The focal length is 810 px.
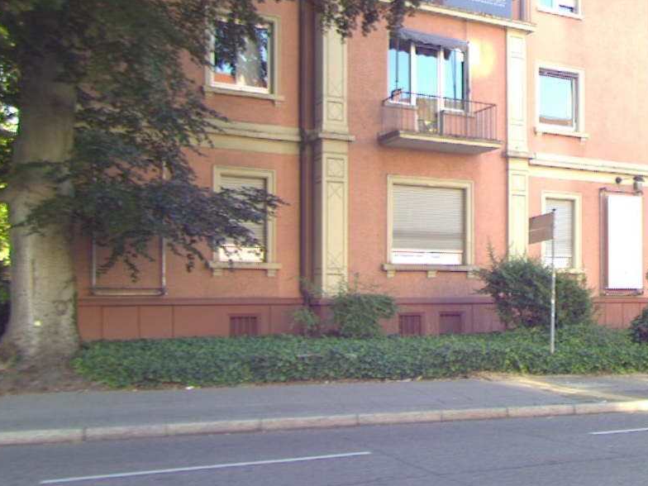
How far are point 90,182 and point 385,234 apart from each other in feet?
25.1

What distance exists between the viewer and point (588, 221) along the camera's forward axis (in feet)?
73.1

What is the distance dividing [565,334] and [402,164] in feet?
19.8

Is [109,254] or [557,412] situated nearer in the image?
[557,412]

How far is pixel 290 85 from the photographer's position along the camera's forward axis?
63.6ft

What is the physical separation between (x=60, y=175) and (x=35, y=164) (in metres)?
0.43

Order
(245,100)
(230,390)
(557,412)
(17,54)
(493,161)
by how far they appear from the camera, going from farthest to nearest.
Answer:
(493,161) > (245,100) > (17,54) > (230,390) > (557,412)

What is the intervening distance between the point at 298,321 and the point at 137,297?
351 cm

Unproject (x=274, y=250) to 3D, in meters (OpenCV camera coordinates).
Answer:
(-1.06, 0.18, 19.09)

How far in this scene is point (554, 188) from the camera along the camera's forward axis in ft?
71.7

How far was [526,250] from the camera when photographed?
17.5m

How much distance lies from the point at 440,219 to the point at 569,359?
626 cm

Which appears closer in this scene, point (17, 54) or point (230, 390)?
point (230, 390)

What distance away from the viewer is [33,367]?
1324 centimetres

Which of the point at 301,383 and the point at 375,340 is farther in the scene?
the point at 375,340

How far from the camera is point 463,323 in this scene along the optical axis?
60.4ft

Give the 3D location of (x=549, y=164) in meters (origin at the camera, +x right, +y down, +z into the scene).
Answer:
(6.19, -2.10, 21.83)

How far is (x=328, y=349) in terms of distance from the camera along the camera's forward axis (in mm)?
14341

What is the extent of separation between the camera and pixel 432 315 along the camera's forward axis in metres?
19.7

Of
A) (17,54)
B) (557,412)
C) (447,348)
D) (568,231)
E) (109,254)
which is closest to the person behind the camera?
(557,412)

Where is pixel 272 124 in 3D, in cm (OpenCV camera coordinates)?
(-109, -257, 1902)

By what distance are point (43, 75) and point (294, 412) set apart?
698cm

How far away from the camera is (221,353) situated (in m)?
14.1
